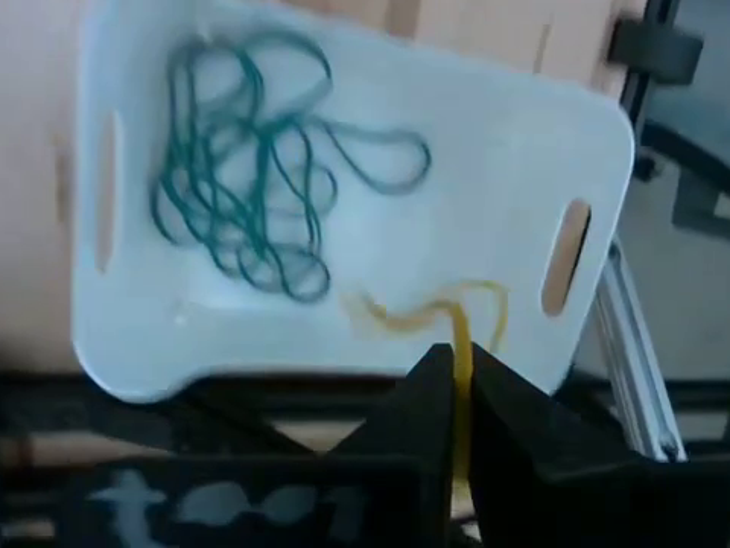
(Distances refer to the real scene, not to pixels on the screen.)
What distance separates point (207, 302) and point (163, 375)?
0.073 metres

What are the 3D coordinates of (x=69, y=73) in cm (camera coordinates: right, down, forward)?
(-12.3, -8.4, 21.8)

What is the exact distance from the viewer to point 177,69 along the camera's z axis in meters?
0.222

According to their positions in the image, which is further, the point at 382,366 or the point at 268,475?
the point at 382,366

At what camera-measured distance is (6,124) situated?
22.0cm

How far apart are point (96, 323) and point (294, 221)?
10.3cm

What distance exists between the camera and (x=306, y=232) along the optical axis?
0.255 m

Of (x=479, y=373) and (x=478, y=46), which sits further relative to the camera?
(x=478, y=46)

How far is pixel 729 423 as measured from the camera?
1.174 ft

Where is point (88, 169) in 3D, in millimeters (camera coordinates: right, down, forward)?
(-85, -32, 161)

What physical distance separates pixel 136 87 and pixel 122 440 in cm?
16.9

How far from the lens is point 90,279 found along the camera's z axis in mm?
174

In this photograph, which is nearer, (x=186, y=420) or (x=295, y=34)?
(x=295, y=34)

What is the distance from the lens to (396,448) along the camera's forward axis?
6.2cm

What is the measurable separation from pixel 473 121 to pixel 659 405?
179 mm

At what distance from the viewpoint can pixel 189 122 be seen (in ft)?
0.751

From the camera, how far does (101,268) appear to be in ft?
0.588

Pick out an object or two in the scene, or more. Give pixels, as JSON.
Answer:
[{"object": "yellow band", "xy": [434, 311]}]
